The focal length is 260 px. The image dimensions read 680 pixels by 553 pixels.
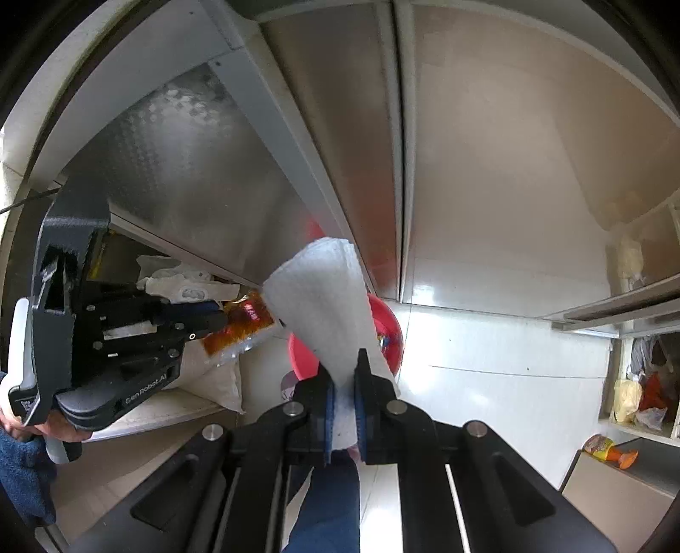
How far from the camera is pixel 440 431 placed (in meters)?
0.064

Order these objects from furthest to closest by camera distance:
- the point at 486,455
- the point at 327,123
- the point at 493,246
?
the point at 493,246 > the point at 327,123 > the point at 486,455

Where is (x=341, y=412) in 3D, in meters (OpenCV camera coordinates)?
(0.000, 0.055, 0.107)

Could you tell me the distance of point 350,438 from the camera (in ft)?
0.370

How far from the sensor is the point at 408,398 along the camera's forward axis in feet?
2.008

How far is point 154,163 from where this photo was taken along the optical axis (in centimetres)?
13.4

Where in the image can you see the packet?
(239, 325)

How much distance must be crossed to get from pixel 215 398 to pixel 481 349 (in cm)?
70.0

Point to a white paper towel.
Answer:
(327, 306)

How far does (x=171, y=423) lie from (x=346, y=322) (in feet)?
1.701

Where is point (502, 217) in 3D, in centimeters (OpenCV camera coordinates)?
(11.3, -5.1, 15.4)

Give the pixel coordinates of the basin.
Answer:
[389, 332]

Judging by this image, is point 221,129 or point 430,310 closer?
point 221,129

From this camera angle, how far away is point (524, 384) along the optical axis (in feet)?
1.830

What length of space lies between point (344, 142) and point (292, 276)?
0.073 meters

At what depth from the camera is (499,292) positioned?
373mm

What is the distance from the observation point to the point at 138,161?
0.128 meters

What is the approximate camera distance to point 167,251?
38.4cm

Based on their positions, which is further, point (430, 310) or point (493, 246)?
point (430, 310)

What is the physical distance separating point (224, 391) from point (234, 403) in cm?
3.9
